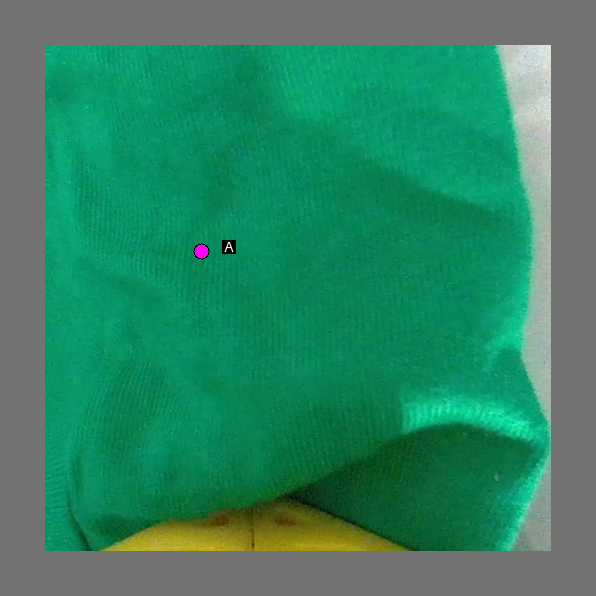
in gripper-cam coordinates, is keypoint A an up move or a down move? Up.
